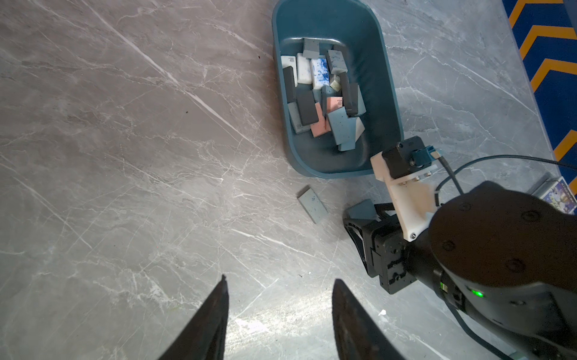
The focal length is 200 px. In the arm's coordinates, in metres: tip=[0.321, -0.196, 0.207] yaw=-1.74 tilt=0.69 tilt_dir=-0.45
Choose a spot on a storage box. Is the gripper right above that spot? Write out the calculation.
Storage box: pixel (371, 62)
Spot straight below the gripper: (251, 243)
Error right in the picture ≈ 0.176 m
Error up in the picture ≈ 0.254 m
Picture right, in the arm's axes = (cos(yaw), sin(yaw)) = (cos(-1.74), sin(-1.74)) = (-0.168, -0.986)
Picture up, in the arm's axes = (-sin(yaw), cos(yaw)) = (0.986, -0.168)
Move = error right × picture right + error up × picture up = 0.176 × (-0.168, -0.986) + 0.254 × (0.986, -0.168) = (0.221, -0.216) m
New position = tip + move = (0.321, -0.196) + (0.221, -0.216) = (0.542, -0.412) m
Length of the move = √(0.221² + (-0.216)²) = 0.309 m
Lined up (within 0.02 m)? 0.309 ≥ 0.02, so no
